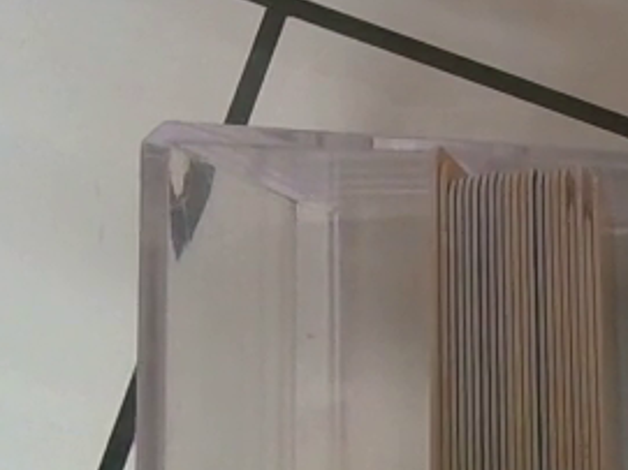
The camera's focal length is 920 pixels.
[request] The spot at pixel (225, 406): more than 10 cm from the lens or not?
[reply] yes
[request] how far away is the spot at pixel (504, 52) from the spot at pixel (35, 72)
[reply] roughly 8.4 cm
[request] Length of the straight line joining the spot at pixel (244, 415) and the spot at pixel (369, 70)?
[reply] roughly 6.6 cm
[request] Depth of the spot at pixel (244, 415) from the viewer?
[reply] roughly 16.2 cm
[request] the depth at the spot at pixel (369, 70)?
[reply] roughly 17.0 cm
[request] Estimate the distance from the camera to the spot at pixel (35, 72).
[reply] roughly 16.9 cm
